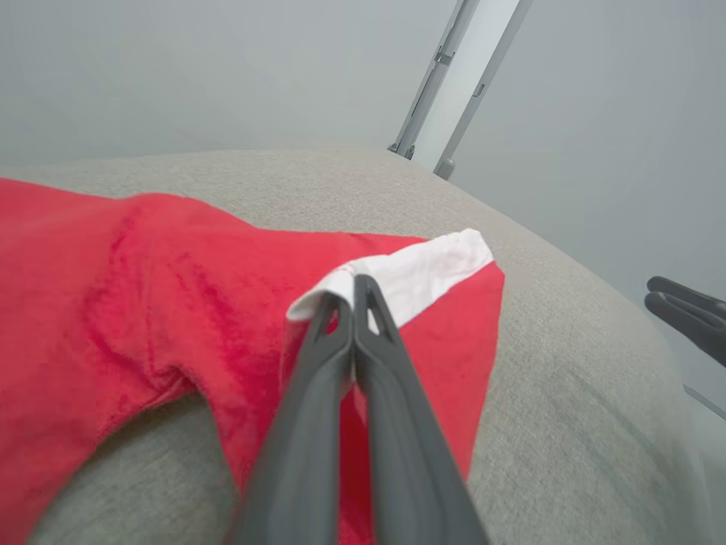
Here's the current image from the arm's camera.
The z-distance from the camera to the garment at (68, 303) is 10.2cm.
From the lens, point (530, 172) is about 93.6cm away.
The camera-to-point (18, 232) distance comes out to 10.9cm.
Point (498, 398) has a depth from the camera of 21.5cm.
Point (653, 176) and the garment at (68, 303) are 100.1cm apart.
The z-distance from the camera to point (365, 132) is 92.5cm.
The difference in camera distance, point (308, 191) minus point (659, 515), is 11.6cm.
